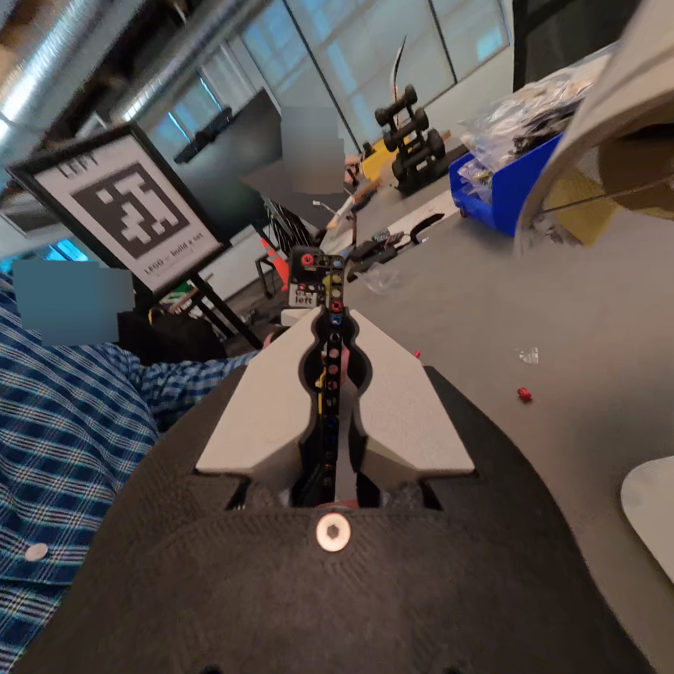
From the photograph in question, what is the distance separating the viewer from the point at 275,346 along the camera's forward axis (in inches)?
4.04

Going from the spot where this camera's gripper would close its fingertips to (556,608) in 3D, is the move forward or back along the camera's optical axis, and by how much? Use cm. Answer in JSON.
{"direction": "back", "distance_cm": 11.1}

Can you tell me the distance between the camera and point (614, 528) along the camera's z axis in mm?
154

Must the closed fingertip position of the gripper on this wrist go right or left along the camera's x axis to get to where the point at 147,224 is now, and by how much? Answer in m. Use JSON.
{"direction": "left", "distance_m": 0.417}

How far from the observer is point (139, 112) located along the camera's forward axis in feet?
12.21

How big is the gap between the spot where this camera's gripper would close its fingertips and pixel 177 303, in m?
2.97

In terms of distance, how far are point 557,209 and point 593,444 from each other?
15.2cm

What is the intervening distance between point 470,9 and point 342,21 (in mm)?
1611

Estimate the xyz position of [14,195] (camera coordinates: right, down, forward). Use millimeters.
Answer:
(-4607, -2026, 4045)

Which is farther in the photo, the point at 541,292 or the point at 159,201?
the point at 159,201

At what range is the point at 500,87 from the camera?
3809 millimetres

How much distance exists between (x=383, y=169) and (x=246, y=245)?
12.671 ft

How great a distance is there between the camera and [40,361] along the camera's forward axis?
10.27 inches

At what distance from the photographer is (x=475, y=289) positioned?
0.38m

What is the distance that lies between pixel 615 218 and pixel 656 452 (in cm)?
30.0

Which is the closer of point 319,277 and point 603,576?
point 603,576

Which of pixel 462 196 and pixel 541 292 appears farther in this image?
pixel 462 196

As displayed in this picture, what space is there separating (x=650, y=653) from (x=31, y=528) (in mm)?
350

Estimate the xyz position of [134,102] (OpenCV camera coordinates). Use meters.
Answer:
(-2.593, -3.012, 3.629)

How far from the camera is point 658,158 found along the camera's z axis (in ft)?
0.37

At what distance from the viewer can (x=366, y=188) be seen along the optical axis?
1.63m

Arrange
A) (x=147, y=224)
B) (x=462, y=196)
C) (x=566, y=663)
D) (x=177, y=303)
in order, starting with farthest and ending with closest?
1. (x=177, y=303)
2. (x=147, y=224)
3. (x=462, y=196)
4. (x=566, y=663)

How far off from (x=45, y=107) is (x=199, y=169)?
1.34m

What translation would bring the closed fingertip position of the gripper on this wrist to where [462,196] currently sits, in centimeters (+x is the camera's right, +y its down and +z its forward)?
(23.3, -24.6, 37.3)

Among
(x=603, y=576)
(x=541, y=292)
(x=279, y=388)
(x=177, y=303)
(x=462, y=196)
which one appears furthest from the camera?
(x=177, y=303)

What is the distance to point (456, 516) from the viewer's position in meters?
0.06

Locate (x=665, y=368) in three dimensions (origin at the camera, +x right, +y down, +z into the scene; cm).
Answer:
(22.7, 2.2, 19.6)
